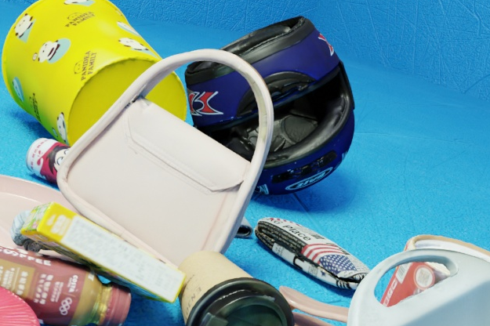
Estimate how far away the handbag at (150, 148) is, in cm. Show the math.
Edges: (233, 53), (125, 240)
Real span: about 23.0 cm
Span in pixels = sqrt((233 - 125)^2 + (240 - 53)^2) = 216 px
Focal length: about 720 px
Distance = focal length * real span / span in pixels = 720 * 23.0 / 216 = 76.7 cm
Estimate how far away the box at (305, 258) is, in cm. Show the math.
Edges: (257, 222), (361, 280)
Real span: about 14.2 cm
Span in pixels = sqrt((361 - 257)^2 + (280 - 222)^2) = 119 px
Distance = focal length * real span / span in pixels = 720 * 14.2 / 119 = 85.9 cm
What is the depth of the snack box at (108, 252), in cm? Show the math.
Edges: (22, 213), (181, 290)
Real span: about 16.1 cm
Span in pixels = sqrt((181 - 22)^2 + (290 - 213)^2) = 177 px
Distance = focal length * real span / span in pixels = 720 * 16.1 / 177 = 65.5 cm
